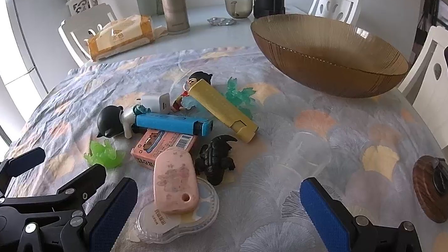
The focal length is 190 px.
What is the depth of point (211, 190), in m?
0.15
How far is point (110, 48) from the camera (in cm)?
44.4
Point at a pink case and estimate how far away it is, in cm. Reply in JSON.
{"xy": [175, 182], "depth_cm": 13.8}
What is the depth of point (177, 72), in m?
0.32
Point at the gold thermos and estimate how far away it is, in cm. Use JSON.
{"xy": [174, 2], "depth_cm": 46.2}
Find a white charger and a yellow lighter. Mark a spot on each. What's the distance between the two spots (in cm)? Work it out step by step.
White charger: at (156, 101), depth ~ 22.0 cm
Yellow lighter: at (223, 111), depth ~ 19.0 cm
Gap across the image ~ 7.9 cm
Depth gap = 22.0 - 19.0 = 3.0 cm
Straight-line distance = sqrt(gap across the image**2 + depth gap**2) = sqrt(7.9**2 + 3.0**2) = 8.5 cm
